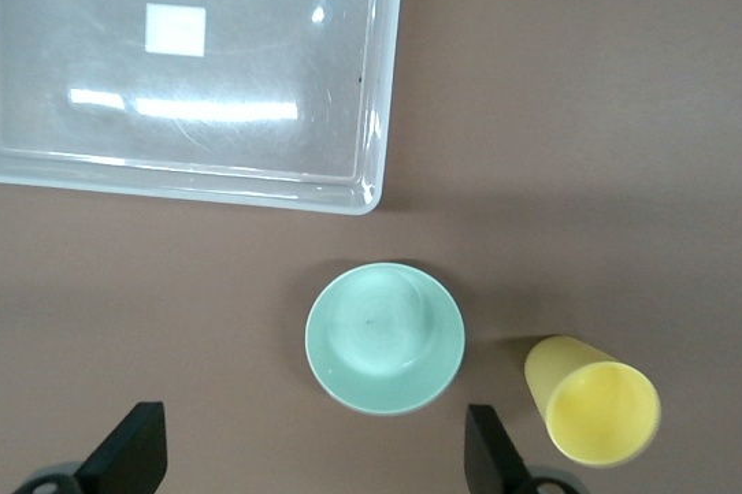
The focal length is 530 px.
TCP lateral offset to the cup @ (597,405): 0.206 meters to the right.
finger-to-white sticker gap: 0.351 meters.
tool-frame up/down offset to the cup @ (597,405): 0.092 meters down.
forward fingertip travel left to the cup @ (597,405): 0.242 meters.
